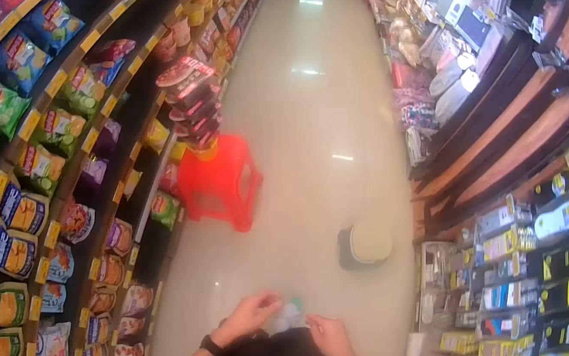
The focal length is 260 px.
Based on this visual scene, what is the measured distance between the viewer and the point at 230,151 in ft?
4.156

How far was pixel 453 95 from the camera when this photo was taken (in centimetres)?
118.6

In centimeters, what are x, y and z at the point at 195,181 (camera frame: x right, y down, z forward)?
(-45.0, 2.0, 127.9)

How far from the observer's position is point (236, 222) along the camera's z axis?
143.6 cm

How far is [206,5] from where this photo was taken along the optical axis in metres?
1.388

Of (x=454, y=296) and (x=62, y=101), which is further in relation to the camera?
(x=454, y=296)

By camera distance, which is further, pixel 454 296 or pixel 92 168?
pixel 454 296

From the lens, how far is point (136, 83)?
113.9 centimetres

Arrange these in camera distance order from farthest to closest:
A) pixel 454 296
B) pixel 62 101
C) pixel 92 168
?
pixel 454 296
pixel 92 168
pixel 62 101

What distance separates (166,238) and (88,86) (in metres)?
0.978

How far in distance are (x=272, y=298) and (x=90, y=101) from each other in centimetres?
82.8

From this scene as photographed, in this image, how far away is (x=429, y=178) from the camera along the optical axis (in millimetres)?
1443

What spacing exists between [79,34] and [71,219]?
0.649 m

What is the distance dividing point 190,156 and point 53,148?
686 mm

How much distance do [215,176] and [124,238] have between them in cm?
53.8

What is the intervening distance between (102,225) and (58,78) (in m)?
0.596

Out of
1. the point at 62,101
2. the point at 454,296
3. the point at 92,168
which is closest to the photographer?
the point at 62,101

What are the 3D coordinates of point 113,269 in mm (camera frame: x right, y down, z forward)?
(-736, 407, 919)

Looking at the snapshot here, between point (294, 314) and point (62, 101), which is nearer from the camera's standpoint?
point (62, 101)

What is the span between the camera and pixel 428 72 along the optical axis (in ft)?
6.404

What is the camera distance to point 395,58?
6.801 feet

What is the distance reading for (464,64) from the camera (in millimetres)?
1154

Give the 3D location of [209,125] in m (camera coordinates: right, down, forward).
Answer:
(-0.297, -0.209, 1.003)
